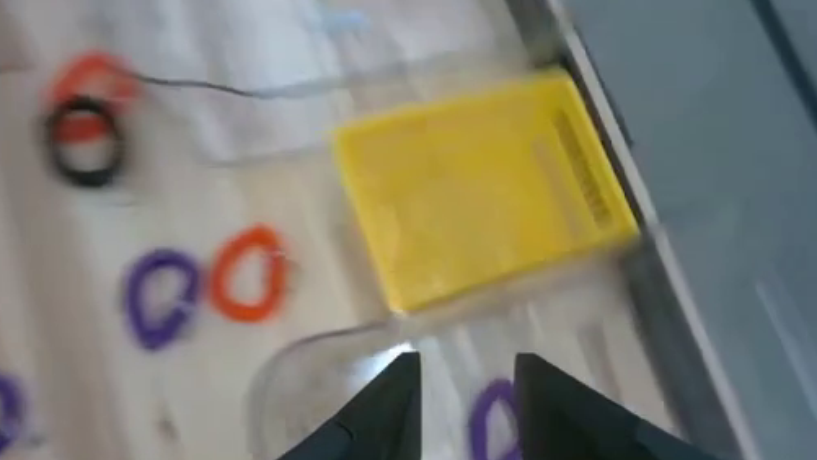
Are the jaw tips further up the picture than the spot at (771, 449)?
Yes.
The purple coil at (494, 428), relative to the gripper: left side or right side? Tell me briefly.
Looks like right.
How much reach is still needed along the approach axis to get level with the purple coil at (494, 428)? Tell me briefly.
Approximately 6.9 inches.
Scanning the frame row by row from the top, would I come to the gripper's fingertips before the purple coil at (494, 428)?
Yes.
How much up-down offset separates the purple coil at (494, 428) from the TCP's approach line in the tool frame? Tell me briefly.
Looks like 5.6 inches down.
